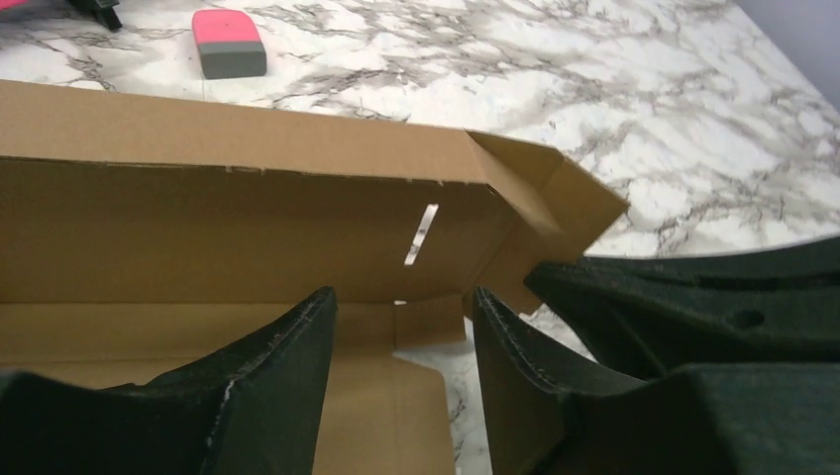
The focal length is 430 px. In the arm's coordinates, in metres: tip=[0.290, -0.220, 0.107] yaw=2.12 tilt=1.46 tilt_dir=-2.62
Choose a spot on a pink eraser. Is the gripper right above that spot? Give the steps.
Pink eraser: pixel (232, 49)
Going straight down, the gripper lands at: (362, 374)
Gap right in the image ≈ -0.108 m
Gap up in the image ≈ 0.203 m
Image right, in the arm's axes = (cos(yaw), sin(yaw)) = (cos(2.12), sin(2.12)) = (-0.522, 0.853)
Image up, in the arm's axes = (-sin(yaw), cos(yaw)) = (-0.853, -0.522)
Move = gap right × image right + gap up × image up = -0.108 × (-0.522, 0.853) + 0.203 × (-0.853, -0.522) = (-0.117, -0.198) m
New position = tip + move = (0.290, -0.220) + (-0.117, -0.198) = (0.173, -0.418) m
Length of the move = √((-0.117)² + (-0.198)²) = 0.230 m
Lined up (within 0.02 m)? 0.230 ≥ 0.02, so no
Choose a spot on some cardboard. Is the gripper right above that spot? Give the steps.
Cardboard: pixel (141, 256)
Going straight down, the gripper lands at: (362, 374)
Gap right in the image ≈ -0.098 m
Gap up in the image ≈ 0.022 m
Image right, in the arm's axes = (cos(yaw), sin(yaw)) = (cos(2.12), sin(2.12)) = (-0.522, 0.853)
Image up, in the arm's axes = (-sin(yaw), cos(yaw)) = (-0.853, -0.522)
Move = gap right × image right + gap up × image up = -0.098 × (-0.522, 0.853) + 0.022 × (-0.853, -0.522) = (0.032, -0.095) m
New position = tip + move = (0.290, -0.220) + (0.032, -0.095) = (0.322, -0.315) m
Length of the move = √(0.032² + (-0.095)²) = 0.100 m
Lined up (within 0.02 m)? 0.100 ≥ 0.02, so no
